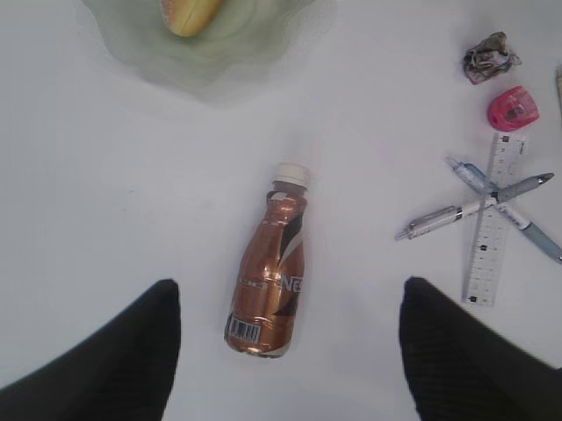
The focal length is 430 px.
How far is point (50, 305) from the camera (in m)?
0.42
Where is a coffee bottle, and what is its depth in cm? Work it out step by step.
Pixel: (268, 284)
Edges: (253, 355), (297, 164)
Size in pixels = √((297 - 253)² + (355 - 164)²) = 196 px
Physical size ≈ 16.6 cm
Depth = focal length · physical size / size in pixels = 430 · 16.6 / 196 = 36.4 cm
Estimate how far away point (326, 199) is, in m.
0.42
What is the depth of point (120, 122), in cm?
43.2
